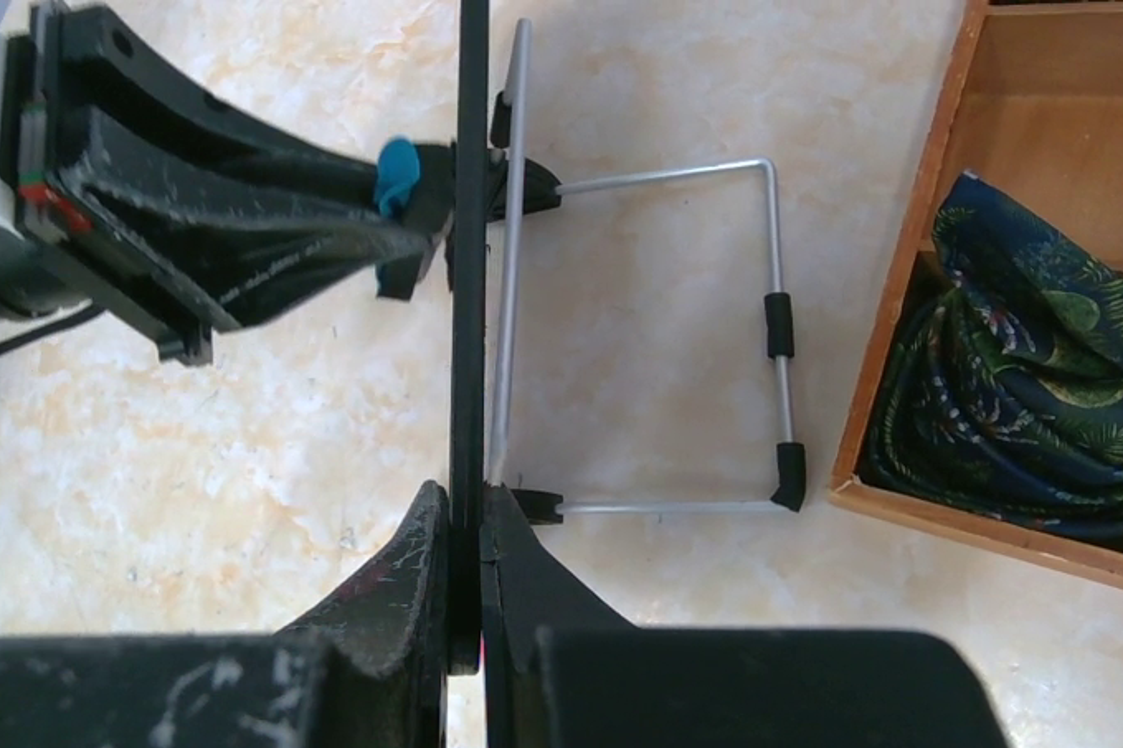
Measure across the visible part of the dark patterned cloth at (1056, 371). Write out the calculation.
Actual size ≈ 8.0 cm
Endpoints: (1015, 522), (1089, 253)
Apparent size = √((1089 - 1015)² + (522 - 253)²) = 279 px
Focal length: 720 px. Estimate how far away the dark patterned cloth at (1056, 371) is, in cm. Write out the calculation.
Distance = focal length × actual size / apparent size = 720 × 8.0 / 279 = 20.6 cm
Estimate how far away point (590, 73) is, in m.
0.36
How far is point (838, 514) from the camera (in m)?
0.27
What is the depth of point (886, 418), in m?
0.24
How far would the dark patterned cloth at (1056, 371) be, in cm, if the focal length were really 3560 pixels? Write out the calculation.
Distance = focal length × actual size / apparent size = 3560 × 8.0 / 279 = 102.1 cm
